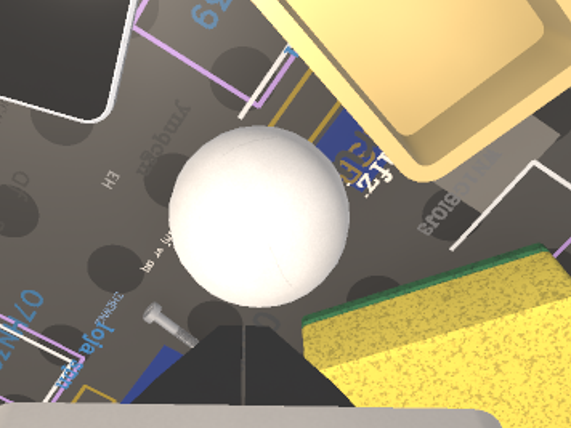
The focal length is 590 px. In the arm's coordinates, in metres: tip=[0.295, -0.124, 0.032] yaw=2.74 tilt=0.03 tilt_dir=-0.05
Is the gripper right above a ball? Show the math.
Ball: pixel (259, 217)
Where the gripper would land: (247, 271)
Offset right in the image ≈ 0.003 m
Offset up in the image ≈ 0.018 m
Image right, in the arm's axes = (cos(yaw), sin(yaw)) = (cos(2.74), sin(2.74)) = (-0.920, 0.391)
Image up, in the arm's axes = (-sin(yaw), cos(yaw)) = (-0.391, -0.920)
Move = offset right · image right + offset up · image up = 0.003 · (-0.920, 0.391) + 0.018 · (-0.391, -0.920) = (-0.010, -0.015) m
Goal = tip + move = (0.295, -0.124) + (-0.010, -0.015) = (0.285, -0.139) m
Length of the move = √((-0.010)² + (-0.015)²) = 0.018 m
Lined up (within 0.02 m)? 0.018 < 0.02, so yes
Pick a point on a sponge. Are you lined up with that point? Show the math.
Sponge: pixel (475, 348)
Where the gripper would land: (247, 271)
Offset right in the image ≈ 0.090 m
Offset up in the image ≈ -0.051 m
Image right, in the arm's axes = (cos(yaw), sin(yaw)) = (cos(2.74), sin(2.74)) = (-0.920, 0.391)
Image up, in the arm's axes = (-sin(yaw), cos(yaw)) = (-0.391, -0.920)
Move = offset right · image right + offset up · image up = 0.090 · (-0.920, 0.391) + (-0.051) · (-0.391, -0.920) = (-0.063, 0.082) m
Goal = tip + move = (0.295, -0.124) + (-0.063, 0.082) = (0.232, -0.042) m
Length of the move = √((-0.063)² + 0.082²) = 0.103 m
Lined up (within 0.02 m)? 0.103 ≥ 0.02, so no
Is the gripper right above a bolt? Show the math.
Bolt: pixel (167, 324)
Where the gripper would land: (247, 271)
Offset right in the image ≈ -0.037 m
Offset up in the image ≈ -0.071 m
Image right, in the arm's axes = (cos(yaw), sin(yaw)) = (cos(2.74), sin(2.74)) = (-0.920, 0.391)
Image up, in the arm's axes = (-sin(yaw), cos(yaw)) = (-0.391, -0.920)
Move = offset right · image right + offset up · image up = -0.037 · (-0.920, 0.391) + (-0.071) · (-0.391, -0.920) = (0.062, 0.051) m
Goal = tip + move = (0.295, -0.124) + (0.062, 0.051) = (0.357, -0.073) m
Length of the move = √(0.062² + 0.051²) = 0.080 m
Lined up (within 0.02 m)? 0.080 ≥ 0.02, so no
